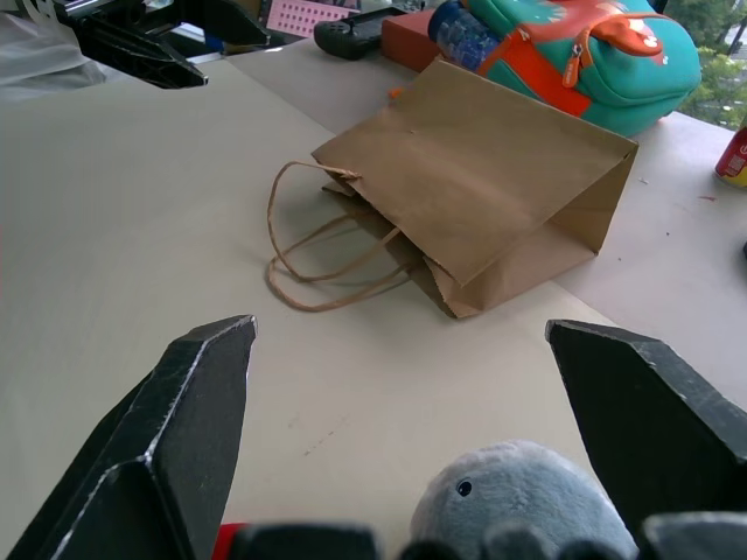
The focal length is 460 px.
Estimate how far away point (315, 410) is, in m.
0.27
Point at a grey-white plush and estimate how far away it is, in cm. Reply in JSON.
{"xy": [519, 481], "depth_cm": 15.7}
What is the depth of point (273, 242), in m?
0.37
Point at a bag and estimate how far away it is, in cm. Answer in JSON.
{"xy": [486, 189], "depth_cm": 33.4}
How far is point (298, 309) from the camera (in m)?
0.32
